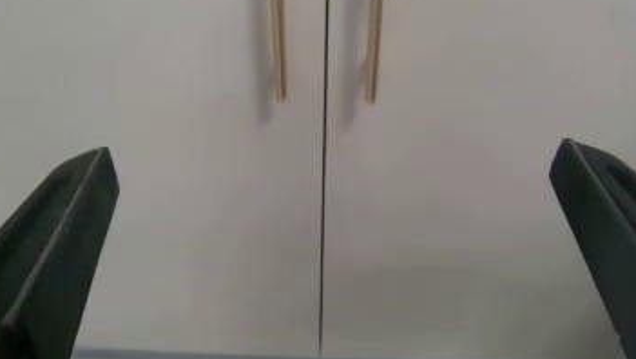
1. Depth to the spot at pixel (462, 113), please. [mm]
569 mm.
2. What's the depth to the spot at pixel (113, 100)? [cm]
56 cm.
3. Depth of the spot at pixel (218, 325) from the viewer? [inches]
31 in.
